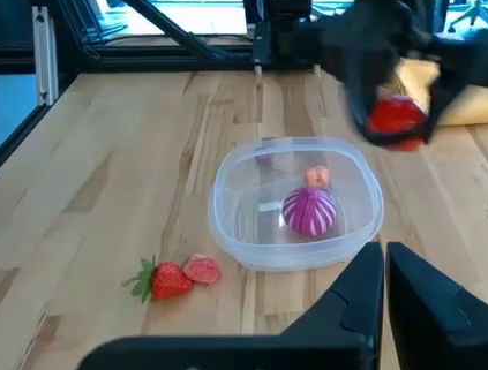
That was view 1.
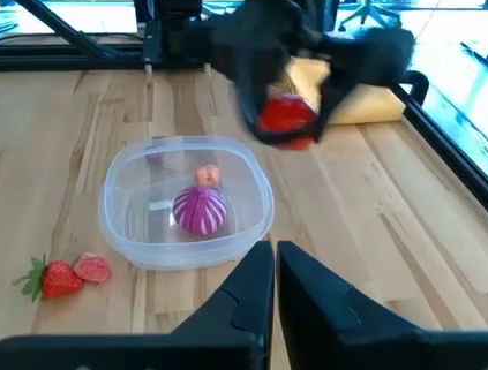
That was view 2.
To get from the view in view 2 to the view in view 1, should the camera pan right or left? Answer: Left
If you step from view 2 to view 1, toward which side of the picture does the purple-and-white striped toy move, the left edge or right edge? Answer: Right edge
